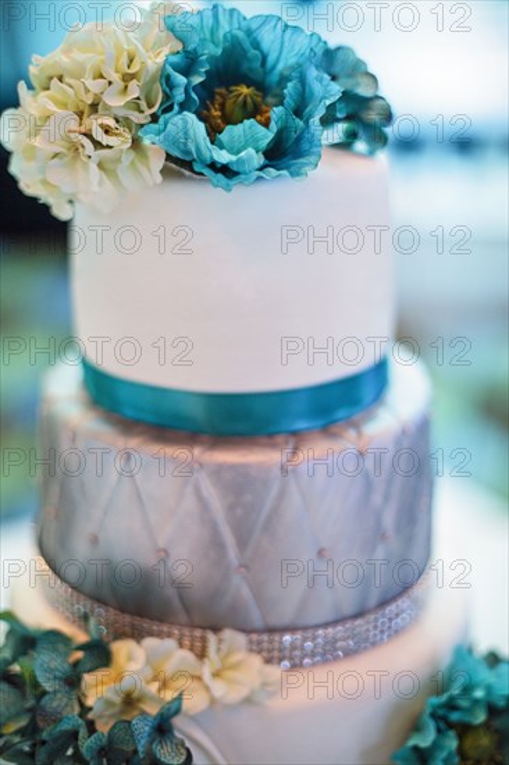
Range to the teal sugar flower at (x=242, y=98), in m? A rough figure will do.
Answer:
The z-distance from the camera to the teal sugar flower at (x=242, y=98) is 0.70 meters.
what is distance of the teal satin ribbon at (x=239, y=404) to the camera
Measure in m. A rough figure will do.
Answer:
The z-distance from the camera to the teal satin ribbon at (x=239, y=404) is 0.73 meters.
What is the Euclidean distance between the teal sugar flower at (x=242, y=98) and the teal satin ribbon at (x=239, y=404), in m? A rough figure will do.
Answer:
Taking depth into account, the teal sugar flower at (x=242, y=98) and the teal satin ribbon at (x=239, y=404) are 0.15 meters apart.
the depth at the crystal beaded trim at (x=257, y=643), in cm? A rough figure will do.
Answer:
The camera sees the crystal beaded trim at (x=257, y=643) at a depth of 74 centimeters.
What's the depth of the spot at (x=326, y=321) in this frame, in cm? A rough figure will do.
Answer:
In camera coordinates, the spot at (x=326, y=321) has a depth of 72 centimeters.
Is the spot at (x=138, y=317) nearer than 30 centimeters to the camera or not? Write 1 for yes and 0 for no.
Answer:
0
